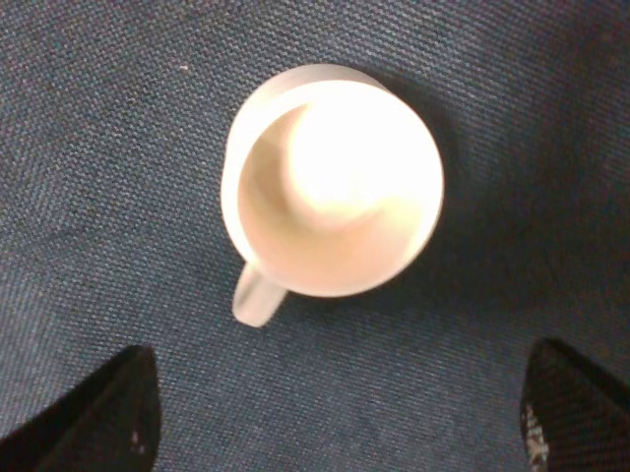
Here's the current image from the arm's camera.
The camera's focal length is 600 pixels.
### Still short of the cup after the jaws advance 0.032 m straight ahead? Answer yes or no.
yes

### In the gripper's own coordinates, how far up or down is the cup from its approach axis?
up by 0.023 m

